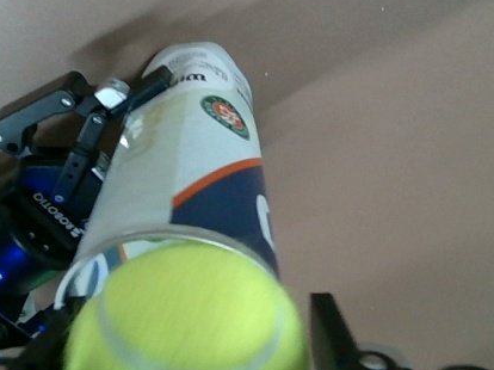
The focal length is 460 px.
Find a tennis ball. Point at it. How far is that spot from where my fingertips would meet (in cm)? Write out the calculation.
Where the fingertips would meet: pixel (199, 308), depth: about 16.4 cm
Tennis ball: pixel (191, 338), depth: about 11.3 cm
Ahead = object depth - fingertip depth = 11.3 - 16.4 = -5.1 cm
Right of the fingertips: about 0.1 cm
Down from the fingertips: about -1.1 cm
Straight-line distance = sqrt(ahead^2 + right^2 + down^2) = sqrt((-5.1)^2 + 0.1^2 + (-1.1)^2) = 5.2 cm
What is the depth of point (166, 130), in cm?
19.6
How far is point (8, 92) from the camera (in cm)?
32.2
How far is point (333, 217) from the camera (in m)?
0.398
